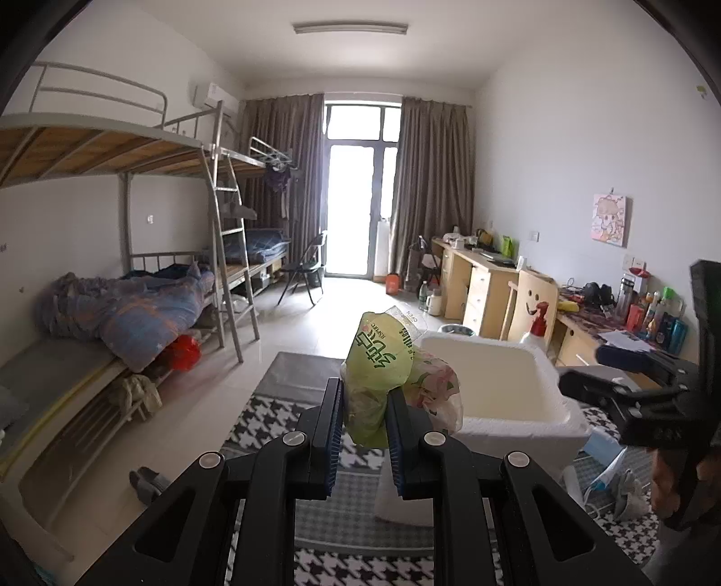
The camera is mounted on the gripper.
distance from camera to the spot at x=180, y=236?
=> About 2.51 m.
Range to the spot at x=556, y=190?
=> About 1.62 m.
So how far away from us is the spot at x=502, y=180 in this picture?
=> About 2.54 m.
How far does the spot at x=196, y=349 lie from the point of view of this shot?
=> About 1.57 m.
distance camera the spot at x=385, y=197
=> About 3.70 m.
